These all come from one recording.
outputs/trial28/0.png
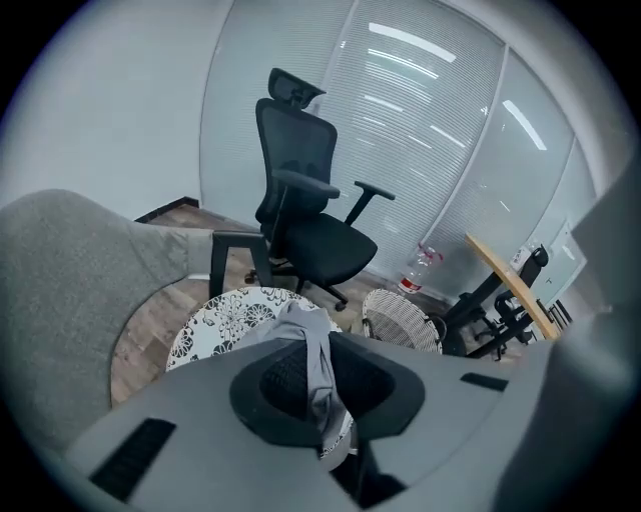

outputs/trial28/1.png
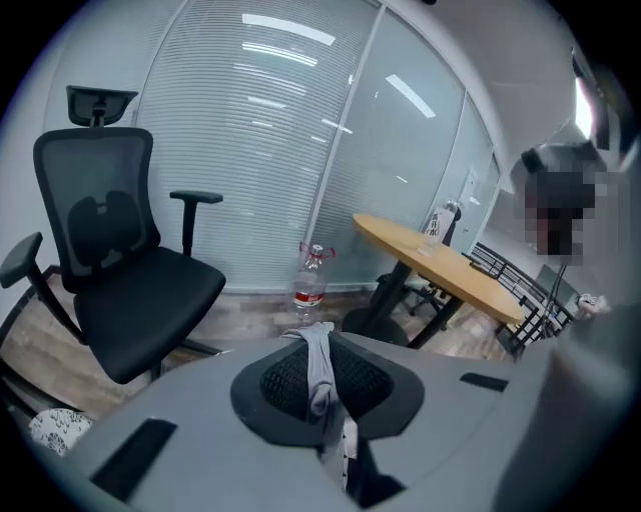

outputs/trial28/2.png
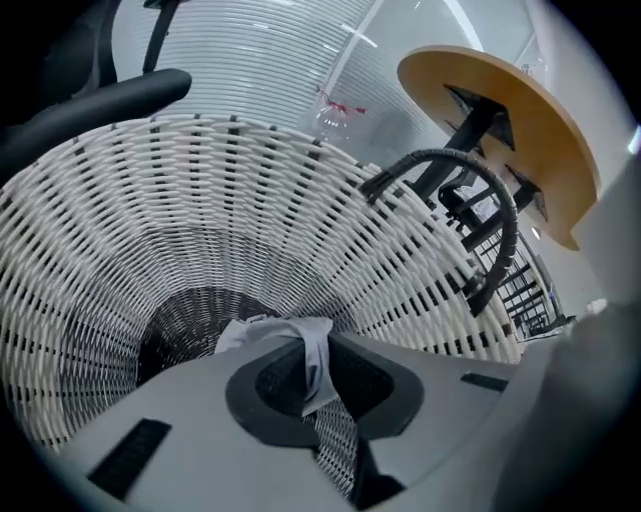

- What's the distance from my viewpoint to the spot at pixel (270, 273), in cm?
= 22.9
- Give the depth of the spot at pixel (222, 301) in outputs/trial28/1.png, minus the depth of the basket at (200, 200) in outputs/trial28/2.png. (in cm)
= 78.0
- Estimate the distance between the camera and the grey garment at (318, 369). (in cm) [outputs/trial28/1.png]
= 9.0
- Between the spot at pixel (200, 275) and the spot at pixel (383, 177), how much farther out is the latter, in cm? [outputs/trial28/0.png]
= 65.4
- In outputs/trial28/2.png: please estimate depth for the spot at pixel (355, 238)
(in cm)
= 14.8
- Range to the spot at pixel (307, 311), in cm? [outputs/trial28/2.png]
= 23.8
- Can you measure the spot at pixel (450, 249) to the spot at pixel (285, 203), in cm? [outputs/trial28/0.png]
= 141.7
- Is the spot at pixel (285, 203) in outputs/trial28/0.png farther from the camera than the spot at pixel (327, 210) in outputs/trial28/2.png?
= Yes.
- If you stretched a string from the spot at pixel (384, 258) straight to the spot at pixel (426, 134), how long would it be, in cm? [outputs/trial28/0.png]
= 103.5
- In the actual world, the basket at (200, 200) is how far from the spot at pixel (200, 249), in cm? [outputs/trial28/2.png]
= 8.6
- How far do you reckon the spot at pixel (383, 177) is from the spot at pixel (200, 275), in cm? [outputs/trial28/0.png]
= 115.9
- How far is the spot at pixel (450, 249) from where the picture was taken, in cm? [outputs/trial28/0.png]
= 109.7
